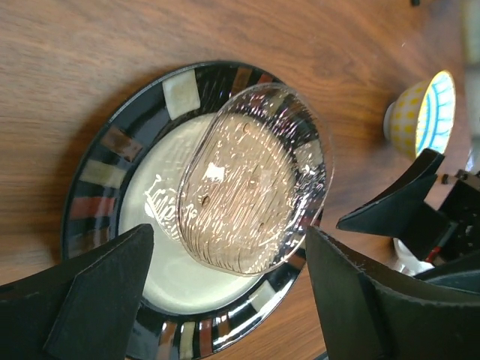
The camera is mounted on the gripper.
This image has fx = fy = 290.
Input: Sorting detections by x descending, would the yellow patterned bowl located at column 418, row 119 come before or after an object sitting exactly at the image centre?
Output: before
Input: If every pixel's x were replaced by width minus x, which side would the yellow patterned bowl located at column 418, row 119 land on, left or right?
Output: left
